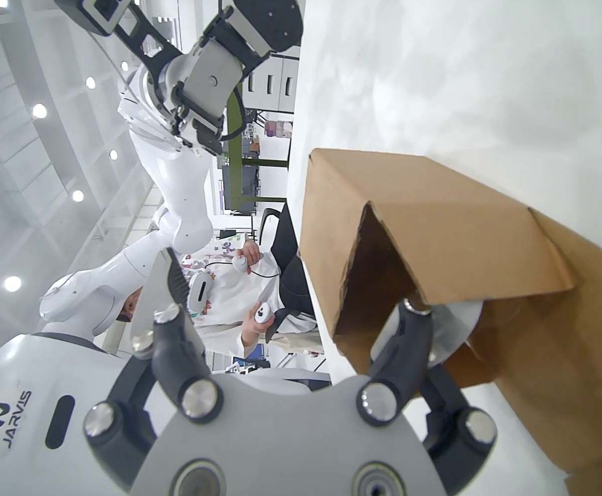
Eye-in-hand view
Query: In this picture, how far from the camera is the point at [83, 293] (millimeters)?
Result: 467 millimeters
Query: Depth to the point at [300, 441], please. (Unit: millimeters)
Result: 55 millimeters
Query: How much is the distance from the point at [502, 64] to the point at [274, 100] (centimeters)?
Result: 146.1 centimeters
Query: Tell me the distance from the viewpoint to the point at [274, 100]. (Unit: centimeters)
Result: 131.2 centimeters
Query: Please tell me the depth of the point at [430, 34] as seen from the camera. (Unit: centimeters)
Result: 13.6 centimeters
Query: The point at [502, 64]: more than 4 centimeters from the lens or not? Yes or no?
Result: Yes
